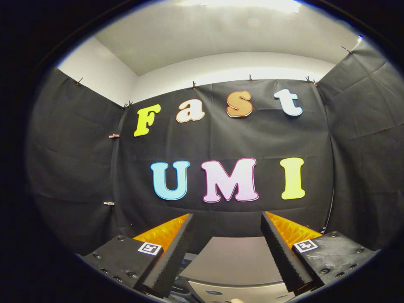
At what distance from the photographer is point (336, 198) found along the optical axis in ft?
1.670

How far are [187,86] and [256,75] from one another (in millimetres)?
689

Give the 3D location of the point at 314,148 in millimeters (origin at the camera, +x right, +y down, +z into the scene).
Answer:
(725, -34, 682)

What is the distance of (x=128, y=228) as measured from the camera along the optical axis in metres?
0.907

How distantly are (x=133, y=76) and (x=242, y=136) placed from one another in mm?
2102

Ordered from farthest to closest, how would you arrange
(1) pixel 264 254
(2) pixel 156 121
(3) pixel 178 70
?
(3) pixel 178 70, (2) pixel 156 121, (1) pixel 264 254

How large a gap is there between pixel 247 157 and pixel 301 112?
0.562 m

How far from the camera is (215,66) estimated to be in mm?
1281

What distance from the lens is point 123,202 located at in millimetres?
992

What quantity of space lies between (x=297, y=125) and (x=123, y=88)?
7.106 ft

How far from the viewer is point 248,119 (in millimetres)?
881

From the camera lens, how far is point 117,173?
43.26 inches

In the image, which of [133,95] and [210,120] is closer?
[210,120]

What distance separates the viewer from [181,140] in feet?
3.259

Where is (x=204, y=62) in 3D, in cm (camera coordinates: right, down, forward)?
(-3.9, -126.6, 137.7)

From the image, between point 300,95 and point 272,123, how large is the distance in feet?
1.380

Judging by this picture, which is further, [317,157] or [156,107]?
[156,107]

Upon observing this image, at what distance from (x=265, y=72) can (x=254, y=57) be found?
394mm

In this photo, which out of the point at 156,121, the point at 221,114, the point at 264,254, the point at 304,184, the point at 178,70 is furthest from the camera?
the point at 178,70

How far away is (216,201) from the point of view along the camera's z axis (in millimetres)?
805

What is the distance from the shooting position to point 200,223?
77.7 centimetres

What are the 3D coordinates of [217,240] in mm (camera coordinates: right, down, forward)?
(37, 352, 378)

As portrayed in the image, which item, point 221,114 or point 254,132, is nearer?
point 254,132
